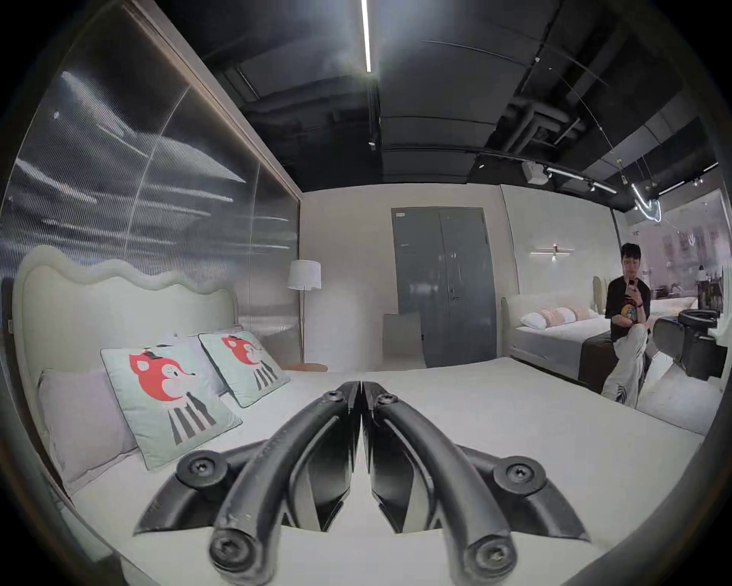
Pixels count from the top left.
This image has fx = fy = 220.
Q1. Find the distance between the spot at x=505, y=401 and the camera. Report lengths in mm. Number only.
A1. 688

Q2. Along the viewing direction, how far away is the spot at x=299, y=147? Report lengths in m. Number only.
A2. 3.103

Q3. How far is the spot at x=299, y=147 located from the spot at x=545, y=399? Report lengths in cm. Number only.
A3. 429.7

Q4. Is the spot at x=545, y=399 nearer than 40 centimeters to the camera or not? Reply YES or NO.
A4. NO.

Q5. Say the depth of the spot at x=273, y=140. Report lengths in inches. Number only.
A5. 110.3

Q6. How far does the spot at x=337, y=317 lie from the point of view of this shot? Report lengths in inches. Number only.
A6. 114.8

